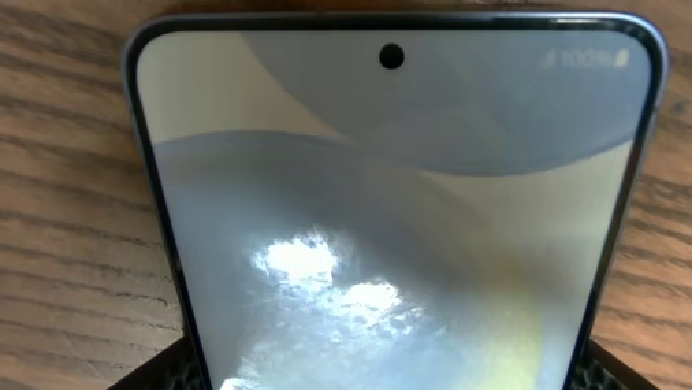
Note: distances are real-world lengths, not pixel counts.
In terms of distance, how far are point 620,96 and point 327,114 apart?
0.042 metres

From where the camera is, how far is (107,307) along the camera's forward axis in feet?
0.302

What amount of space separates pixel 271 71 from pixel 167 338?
0.211ft

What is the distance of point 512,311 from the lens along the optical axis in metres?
0.076

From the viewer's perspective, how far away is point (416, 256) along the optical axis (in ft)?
0.238

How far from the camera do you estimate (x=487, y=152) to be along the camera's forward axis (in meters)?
0.065

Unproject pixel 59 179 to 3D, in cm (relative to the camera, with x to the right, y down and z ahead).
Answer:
(-4.9, -0.3, 7.9)

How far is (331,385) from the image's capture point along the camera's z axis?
0.087m

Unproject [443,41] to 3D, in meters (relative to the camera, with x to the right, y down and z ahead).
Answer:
(0.013, -0.021, 0.060)

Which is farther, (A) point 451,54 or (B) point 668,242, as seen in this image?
(B) point 668,242

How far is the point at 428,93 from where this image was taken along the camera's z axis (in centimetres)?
6.3

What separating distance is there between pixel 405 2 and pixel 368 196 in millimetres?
30

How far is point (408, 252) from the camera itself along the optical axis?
2.85 inches

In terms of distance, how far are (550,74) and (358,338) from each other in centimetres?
5.4

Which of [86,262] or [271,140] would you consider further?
[86,262]

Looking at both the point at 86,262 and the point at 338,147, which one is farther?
the point at 86,262

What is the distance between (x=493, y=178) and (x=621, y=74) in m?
0.022

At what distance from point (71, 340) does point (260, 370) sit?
4.2cm

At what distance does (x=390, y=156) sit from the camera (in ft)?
0.218

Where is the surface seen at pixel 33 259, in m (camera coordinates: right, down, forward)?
(-0.059, 0.012, 0.086)

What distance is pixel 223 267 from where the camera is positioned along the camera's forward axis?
0.076 metres
